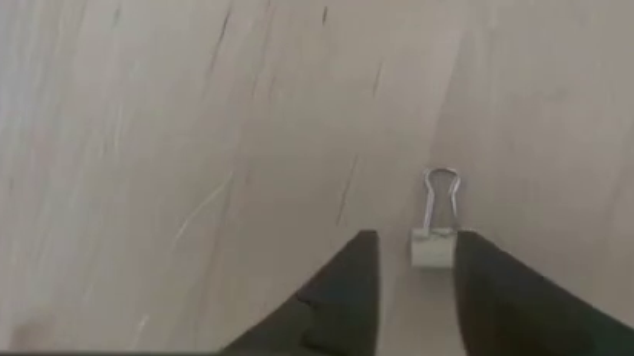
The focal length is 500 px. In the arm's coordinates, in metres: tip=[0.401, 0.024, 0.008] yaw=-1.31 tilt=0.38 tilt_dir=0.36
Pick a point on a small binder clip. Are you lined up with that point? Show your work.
Small binder clip: at (433, 229)
Where the gripper would land: (413, 258)
Gap right in the image ≈ 0.005 m
Gap up in the image ≈ 0.007 m
Image right, in the arm's axes = (cos(yaw), sin(yaw)) = (cos(-1.31), sin(-1.31)) = (0.258, -0.966)
Image up, in the arm's axes = (-sin(yaw), cos(yaw)) = (0.966, 0.258)
Move = gap right × image right + gap up × image up = 0.005 × (0.258, -0.966) + 0.007 × (0.966, 0.258) = (0.008, -0.003) m
Goal = tip + move = (0.401, 0.024) + (0.008, -0.003) = (0.409, 0.021) m
Length of the move = √(0.008² + (-0.003)²) = 0.009 m
Lined up (within 0.02 m)? 0.009 < 0.02, so yes
